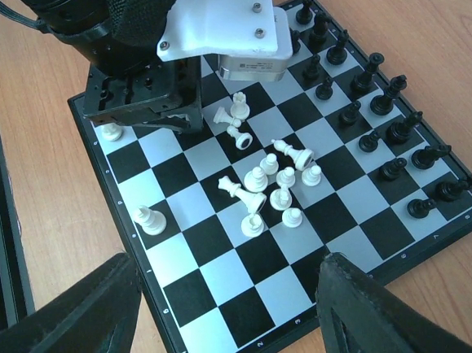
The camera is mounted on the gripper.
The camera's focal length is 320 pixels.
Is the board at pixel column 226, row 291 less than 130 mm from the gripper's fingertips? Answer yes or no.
no
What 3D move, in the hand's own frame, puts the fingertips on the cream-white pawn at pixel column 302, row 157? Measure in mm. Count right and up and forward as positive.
[60, -41, 164]
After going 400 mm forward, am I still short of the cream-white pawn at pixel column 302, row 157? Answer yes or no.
no
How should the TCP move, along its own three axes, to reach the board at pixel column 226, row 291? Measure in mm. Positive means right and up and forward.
[-1, -125, 102]
